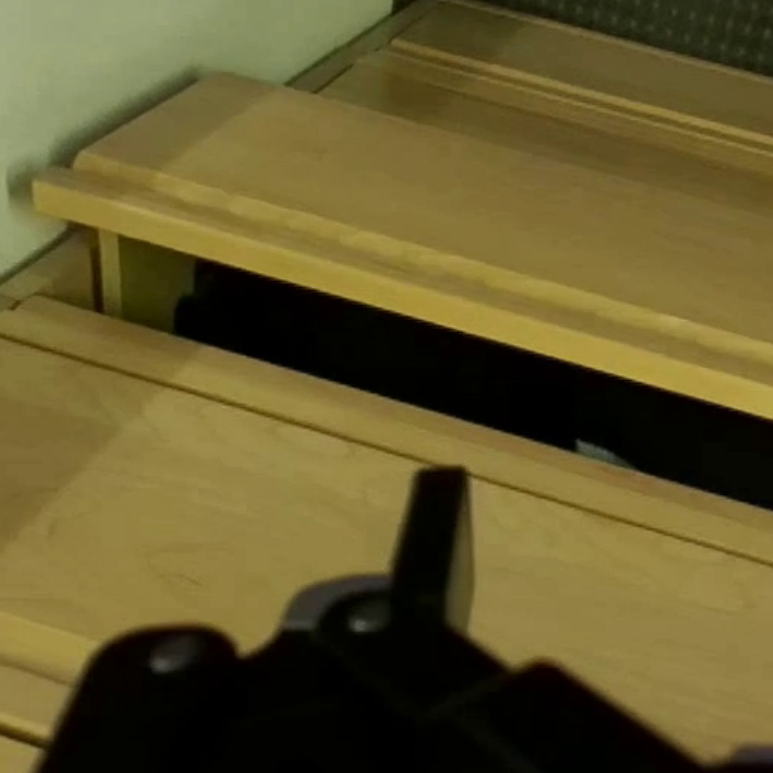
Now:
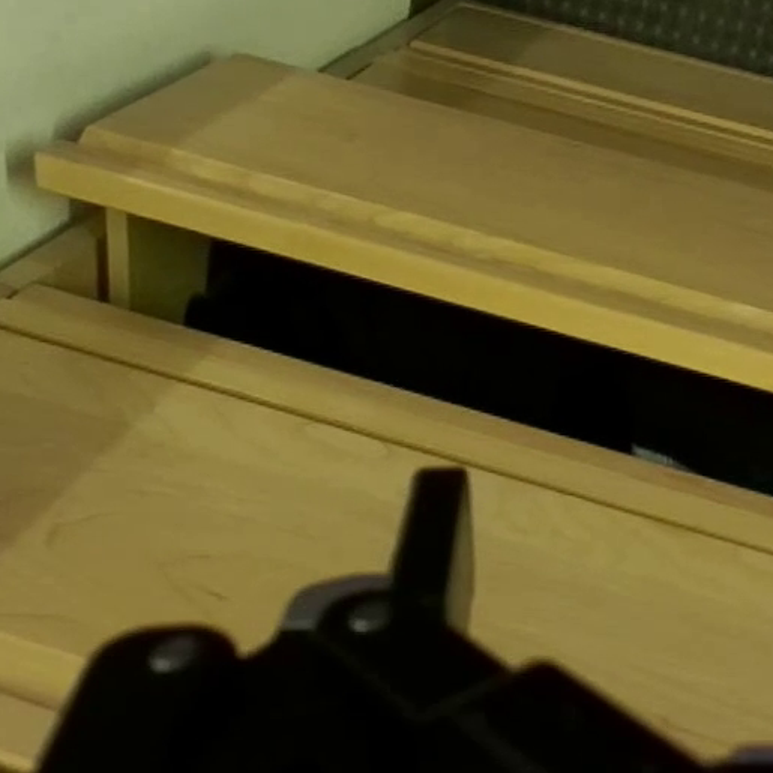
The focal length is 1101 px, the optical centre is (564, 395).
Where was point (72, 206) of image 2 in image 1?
[67, 223]
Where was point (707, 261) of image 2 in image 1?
[643, 274]
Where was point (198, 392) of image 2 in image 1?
[182, 396]
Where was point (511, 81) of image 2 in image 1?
[486, 80]
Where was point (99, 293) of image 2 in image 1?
[94, 301]
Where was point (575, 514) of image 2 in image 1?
[515, 506]
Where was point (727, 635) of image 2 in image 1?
[641, 615]
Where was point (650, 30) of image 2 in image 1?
[625, 24]
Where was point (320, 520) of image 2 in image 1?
[286, 513]
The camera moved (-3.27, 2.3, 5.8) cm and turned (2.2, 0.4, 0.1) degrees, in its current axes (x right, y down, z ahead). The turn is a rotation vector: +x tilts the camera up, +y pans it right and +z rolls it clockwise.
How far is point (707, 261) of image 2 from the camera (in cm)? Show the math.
Same point in image 1: (643, 274)
Lens distortion: small
Corrected for the turn = (643, 274) rotated by (-2.2, -0.4, -0.1) degrees = (635, 317)
Shift in x = 635 - 707 = -72 px
Pixels from centre = 635 - 564 = 71 px
Depth = (focal length * move right - pixels from centre * move ahead) / shift = (1101 * (-3.27) - 71 * 5.8) / (-72) = (-3600.27 - 411.8) / (-72) = -4012.07 / (-72) = 55.7 cm
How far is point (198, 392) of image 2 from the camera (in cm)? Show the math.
Same point in image 1: (182, 396)
Lens distortion: small
Corrected for the turn = (182, 396) rotated by (-2.2, -0.4, -0.1) degrees = (173, 439)
Shift in y = 439 - 392 = 47 px
Pixels from centre = 439 - 395 = 44 px
Depth = (focal length * move down - pixels from centre * move ahead) / shift = (1101 * 2.3 - 44 * 5.8) / 47 = (2532.3 - 255.2) / 47 = 2277.1 / 47 = 48.4 cm
